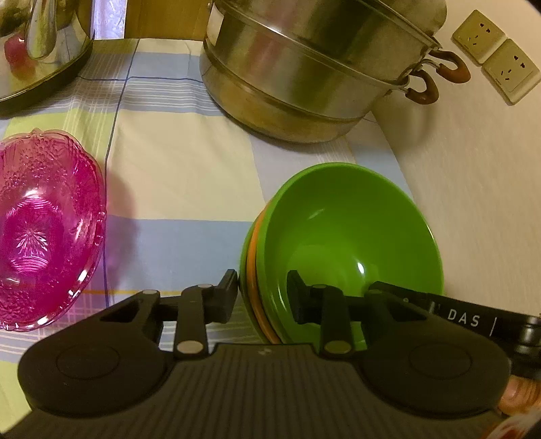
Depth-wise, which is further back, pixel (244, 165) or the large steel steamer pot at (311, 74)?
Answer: I think pixel (244, 165).
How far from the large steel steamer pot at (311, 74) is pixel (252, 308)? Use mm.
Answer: I'd say 204 millimeters.
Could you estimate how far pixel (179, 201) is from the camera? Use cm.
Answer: Close to 23.5 centimeters.
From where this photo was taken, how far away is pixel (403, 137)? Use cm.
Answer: It's about 40.0 centimeters away.
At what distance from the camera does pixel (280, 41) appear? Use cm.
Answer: It's roughly 18.4 centimeters from the lens.
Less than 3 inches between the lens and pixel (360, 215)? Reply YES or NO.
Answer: NO
